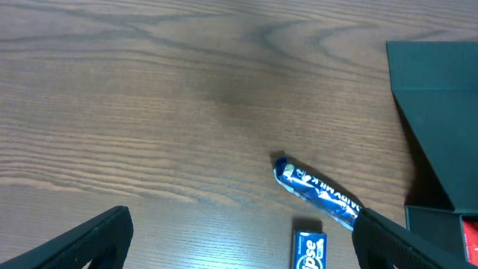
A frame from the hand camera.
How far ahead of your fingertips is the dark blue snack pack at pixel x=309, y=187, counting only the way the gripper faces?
approx. 0.175 m
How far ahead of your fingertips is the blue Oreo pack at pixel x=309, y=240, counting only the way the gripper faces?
approx. 0.139 m
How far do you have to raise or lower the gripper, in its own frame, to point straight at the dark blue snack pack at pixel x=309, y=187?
down: 0.122 m
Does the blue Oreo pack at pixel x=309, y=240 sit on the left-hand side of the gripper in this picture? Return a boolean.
false
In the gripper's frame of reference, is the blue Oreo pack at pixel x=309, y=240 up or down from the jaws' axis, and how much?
down: 0.175 m
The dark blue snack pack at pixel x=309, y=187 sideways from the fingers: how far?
right: 0.087 m
